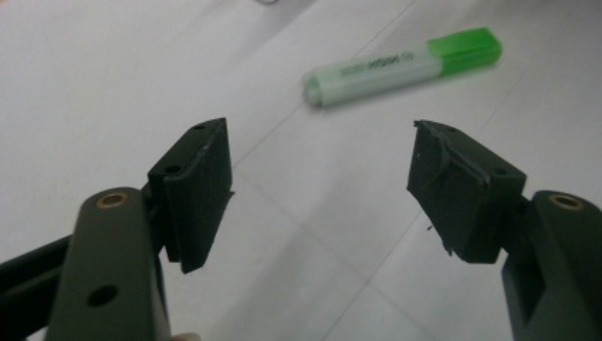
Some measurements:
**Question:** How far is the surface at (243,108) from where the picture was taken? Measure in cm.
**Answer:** 19.4 cm

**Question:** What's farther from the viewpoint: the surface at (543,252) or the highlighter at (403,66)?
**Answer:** the highlighter at (403,66)

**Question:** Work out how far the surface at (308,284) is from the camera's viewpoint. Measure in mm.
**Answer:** 141 mm

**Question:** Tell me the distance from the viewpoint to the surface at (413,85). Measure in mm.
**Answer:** 190 mm

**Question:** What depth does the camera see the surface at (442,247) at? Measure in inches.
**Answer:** 5.6 in

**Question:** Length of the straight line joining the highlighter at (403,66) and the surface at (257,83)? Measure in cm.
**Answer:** 9.2 cm

